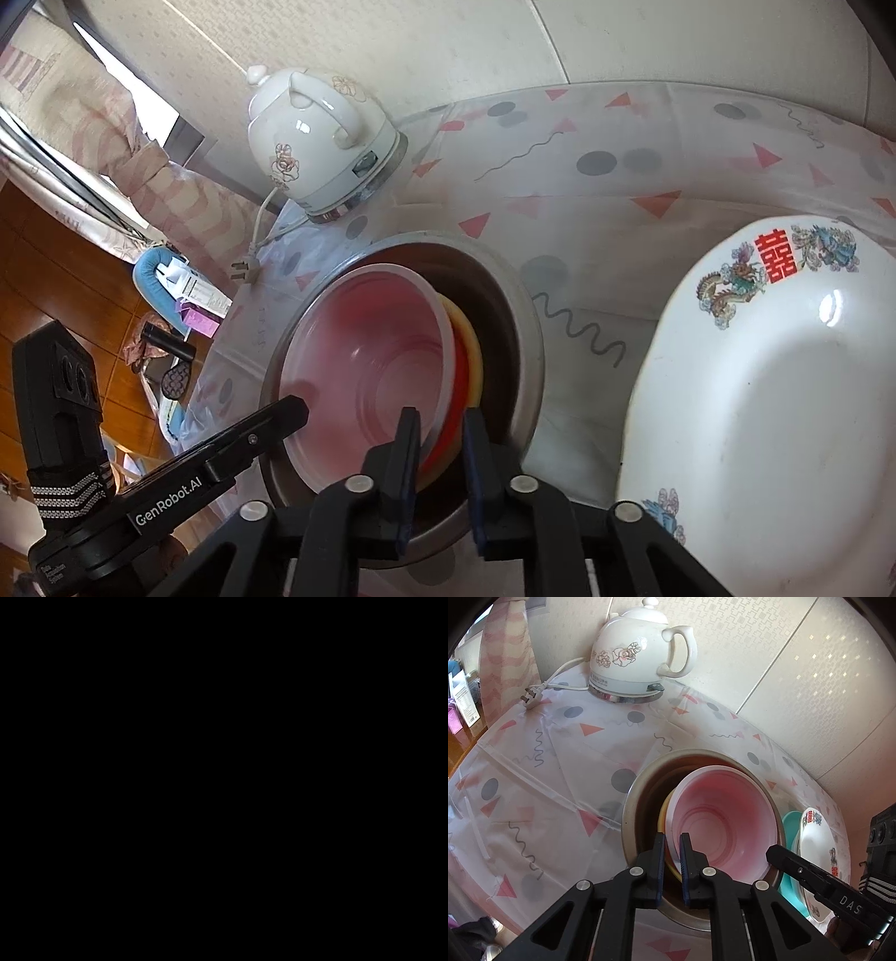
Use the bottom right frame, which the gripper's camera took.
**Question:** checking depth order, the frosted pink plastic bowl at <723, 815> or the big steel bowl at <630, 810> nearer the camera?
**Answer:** the big steel bowl

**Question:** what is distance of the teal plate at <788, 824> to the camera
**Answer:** around 24.4 centimetres

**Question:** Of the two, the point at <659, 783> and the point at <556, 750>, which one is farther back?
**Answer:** the point at <556, 750>

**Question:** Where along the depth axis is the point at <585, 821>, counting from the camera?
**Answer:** around 15.2 centimetres

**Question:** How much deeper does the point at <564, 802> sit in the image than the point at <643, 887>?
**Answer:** around 8.1 centimetres

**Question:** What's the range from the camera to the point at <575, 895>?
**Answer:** around 5.7 centimetres

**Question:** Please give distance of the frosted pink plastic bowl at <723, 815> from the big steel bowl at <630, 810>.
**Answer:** around 10.8 centimetres

